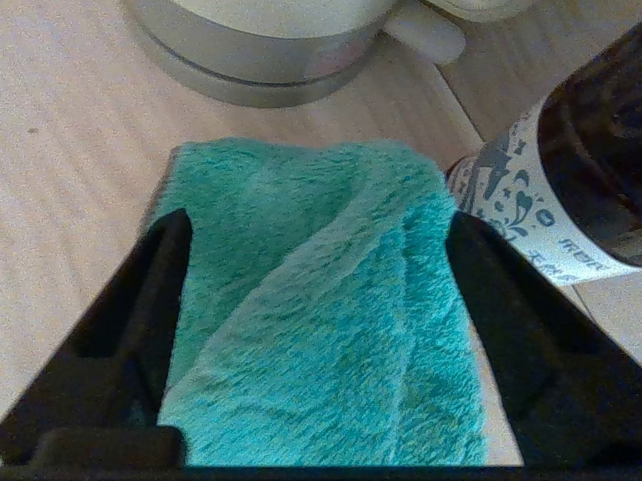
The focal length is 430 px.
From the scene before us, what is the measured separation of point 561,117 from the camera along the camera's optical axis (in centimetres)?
11.9

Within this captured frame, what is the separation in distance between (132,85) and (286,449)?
19.2 centimetres

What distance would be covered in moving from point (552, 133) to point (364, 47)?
4.80 inches

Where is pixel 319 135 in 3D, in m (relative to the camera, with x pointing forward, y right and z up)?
(0.234, -0.001, 0.057)

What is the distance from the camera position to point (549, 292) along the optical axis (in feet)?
0.299

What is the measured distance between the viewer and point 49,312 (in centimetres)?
18.0

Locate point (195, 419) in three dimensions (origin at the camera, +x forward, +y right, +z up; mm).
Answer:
(125, -38, -53)

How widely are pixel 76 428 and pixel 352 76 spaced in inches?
8.66

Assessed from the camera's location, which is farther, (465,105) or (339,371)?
(465,105)

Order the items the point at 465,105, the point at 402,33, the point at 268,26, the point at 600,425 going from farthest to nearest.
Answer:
the point at 465,105 → the point at 402,33 → the point at 268,26 → the point at 600,425

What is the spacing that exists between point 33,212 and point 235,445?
0.478ft

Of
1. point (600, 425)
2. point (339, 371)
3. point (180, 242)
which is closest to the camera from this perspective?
point (600, 425)

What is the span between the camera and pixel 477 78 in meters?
0.241

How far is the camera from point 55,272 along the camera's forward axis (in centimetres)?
18.5

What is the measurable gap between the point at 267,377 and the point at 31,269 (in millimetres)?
130

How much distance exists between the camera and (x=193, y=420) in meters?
0.125

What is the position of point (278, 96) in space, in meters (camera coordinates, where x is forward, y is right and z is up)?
(0.220, -0.022, 0.074)

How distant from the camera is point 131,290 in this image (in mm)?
89

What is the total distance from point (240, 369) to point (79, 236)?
0.385ft

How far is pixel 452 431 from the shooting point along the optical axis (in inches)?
6.30

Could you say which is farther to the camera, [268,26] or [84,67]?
[84,67]

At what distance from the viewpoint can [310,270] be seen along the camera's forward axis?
0.130 meters

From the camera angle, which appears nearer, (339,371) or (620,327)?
(339,371)
